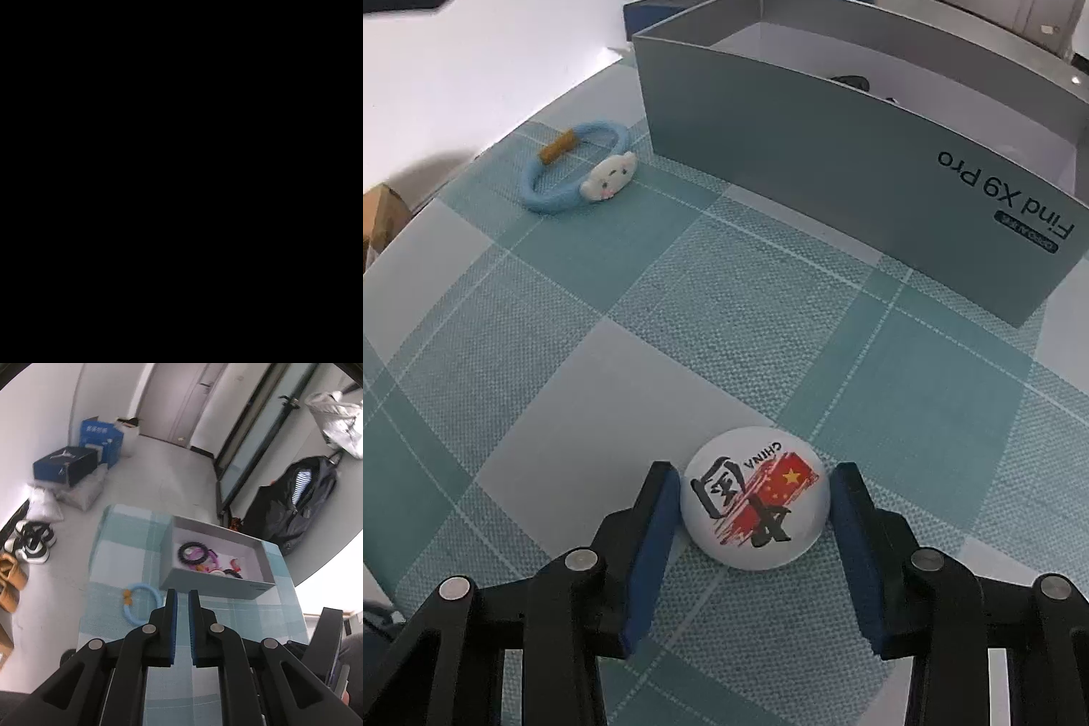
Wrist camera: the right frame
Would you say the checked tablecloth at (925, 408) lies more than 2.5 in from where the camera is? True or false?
true
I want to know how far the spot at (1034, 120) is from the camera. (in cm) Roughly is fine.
It's roughly 14 cm from the lens.
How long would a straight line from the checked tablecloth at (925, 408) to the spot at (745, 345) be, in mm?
That's roughly 62 mm.
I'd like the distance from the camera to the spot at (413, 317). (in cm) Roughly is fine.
Depth: 16 cm.
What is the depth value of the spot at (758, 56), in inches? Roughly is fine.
8 in, roughly.
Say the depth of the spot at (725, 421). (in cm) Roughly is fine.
It's about 13 cm away.
